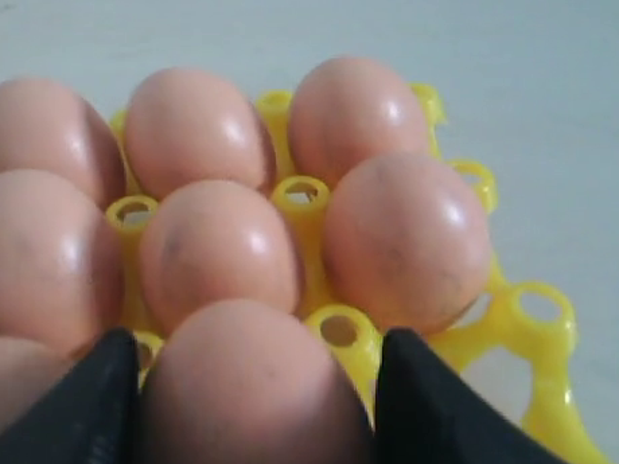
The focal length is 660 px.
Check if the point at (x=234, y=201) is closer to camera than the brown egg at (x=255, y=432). No.
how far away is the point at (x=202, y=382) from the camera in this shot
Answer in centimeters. 10.2 cm.
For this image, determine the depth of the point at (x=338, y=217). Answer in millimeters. 166 mm.
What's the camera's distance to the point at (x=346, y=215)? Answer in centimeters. 16.4 cm.
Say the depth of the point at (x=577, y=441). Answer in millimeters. 162 mm.
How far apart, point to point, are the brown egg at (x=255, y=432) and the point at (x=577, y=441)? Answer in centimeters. 9.7 cm.
